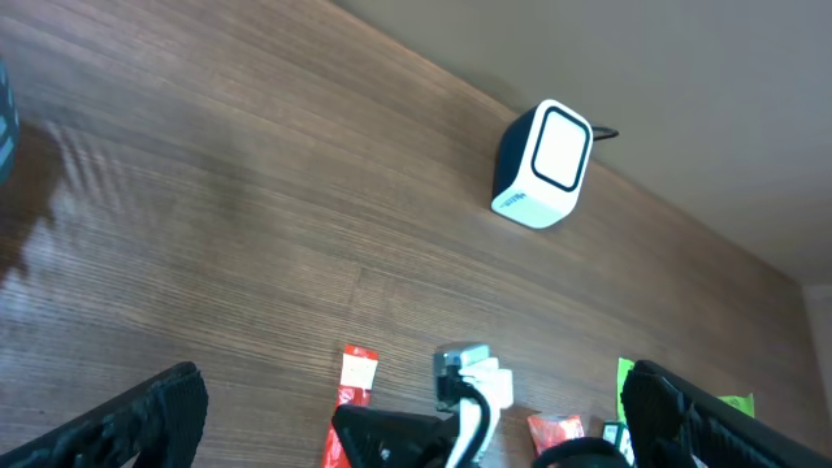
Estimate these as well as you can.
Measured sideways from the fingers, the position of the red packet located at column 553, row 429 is 5.2 in to the right.
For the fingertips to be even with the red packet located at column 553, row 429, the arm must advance 8.4 in.
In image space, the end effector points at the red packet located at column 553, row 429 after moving down.
